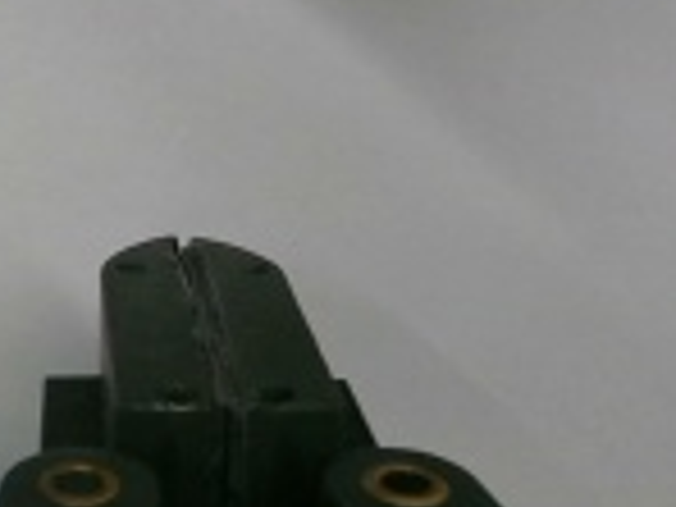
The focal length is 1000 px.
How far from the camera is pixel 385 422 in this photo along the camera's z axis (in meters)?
0.133

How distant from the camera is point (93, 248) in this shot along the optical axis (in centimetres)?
12.8

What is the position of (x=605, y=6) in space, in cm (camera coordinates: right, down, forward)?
(4.1, -3.9, 17.2)

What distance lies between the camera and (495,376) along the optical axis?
141 millimetres

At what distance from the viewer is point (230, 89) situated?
0.144 metres

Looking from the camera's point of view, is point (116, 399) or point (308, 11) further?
point (308, 11)

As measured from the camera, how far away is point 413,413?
13.5 centimetres

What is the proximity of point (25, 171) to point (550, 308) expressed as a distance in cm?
7.5

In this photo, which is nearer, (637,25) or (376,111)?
(376,111)

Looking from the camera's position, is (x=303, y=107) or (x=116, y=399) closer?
(x=116, y=399)

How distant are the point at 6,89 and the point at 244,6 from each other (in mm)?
39

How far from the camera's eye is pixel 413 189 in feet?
0.484

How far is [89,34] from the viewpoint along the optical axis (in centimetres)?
13.9

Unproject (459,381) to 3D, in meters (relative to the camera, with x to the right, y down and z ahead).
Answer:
(0.015, 0.017, 0.139)

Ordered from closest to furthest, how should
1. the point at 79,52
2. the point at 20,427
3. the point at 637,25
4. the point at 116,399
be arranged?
the point at 116,399
the point at 20,427
the point at 79,52
the point at 637,25

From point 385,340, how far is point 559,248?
31 mm

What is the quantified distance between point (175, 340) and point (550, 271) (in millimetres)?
80

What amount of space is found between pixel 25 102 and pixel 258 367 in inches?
2.78

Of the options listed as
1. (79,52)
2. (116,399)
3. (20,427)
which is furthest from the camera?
(79,52)

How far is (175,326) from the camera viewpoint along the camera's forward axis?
0.085m

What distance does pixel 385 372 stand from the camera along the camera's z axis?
136mm

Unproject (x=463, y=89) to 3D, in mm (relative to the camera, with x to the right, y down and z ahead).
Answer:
(18, -25, 157)
